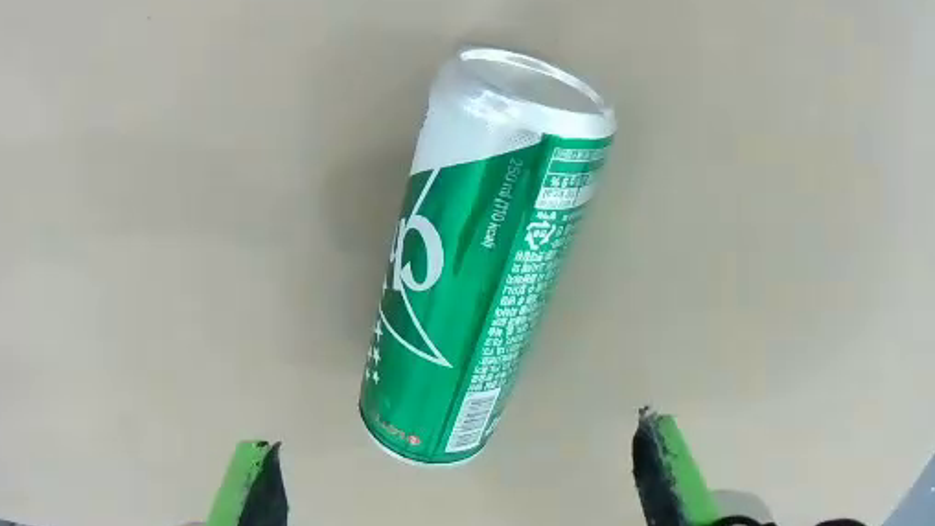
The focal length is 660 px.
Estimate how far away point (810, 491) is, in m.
0.338
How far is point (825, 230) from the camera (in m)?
0.243
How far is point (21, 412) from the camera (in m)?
0.283
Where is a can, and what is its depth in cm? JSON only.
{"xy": [514, 140], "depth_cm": 16.7}
